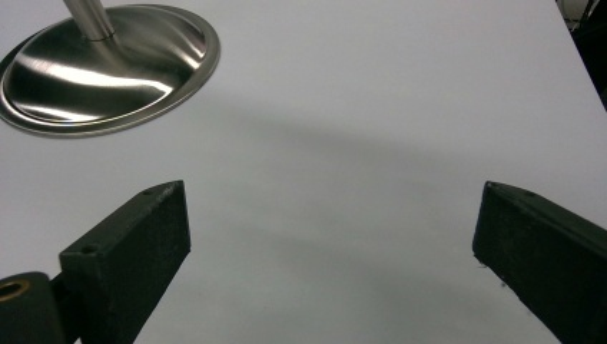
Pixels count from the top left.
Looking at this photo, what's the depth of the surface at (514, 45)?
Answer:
21.3 centimeters.
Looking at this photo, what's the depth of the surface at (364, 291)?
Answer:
12.0 centimeters.
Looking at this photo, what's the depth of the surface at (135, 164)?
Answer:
15.7 centimeters.
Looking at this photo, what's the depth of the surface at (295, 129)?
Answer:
16.9 centimeters.
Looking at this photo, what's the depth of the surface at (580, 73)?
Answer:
19.5 centimeters.
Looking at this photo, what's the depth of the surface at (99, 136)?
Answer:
16.8 centimeters.
